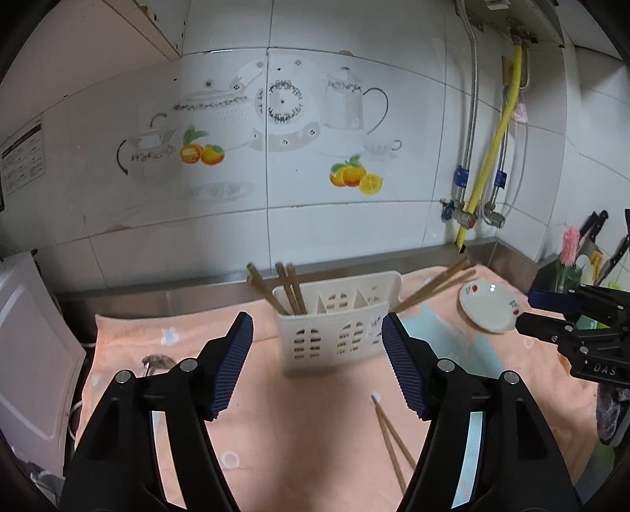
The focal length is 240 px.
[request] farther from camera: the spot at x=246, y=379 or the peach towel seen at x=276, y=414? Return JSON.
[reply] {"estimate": "spot at x=246, y=379"}
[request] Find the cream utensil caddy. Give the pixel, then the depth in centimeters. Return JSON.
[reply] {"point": [339, 319], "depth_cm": 29.8}
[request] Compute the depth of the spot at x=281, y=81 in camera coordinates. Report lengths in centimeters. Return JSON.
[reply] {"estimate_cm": 27.3}
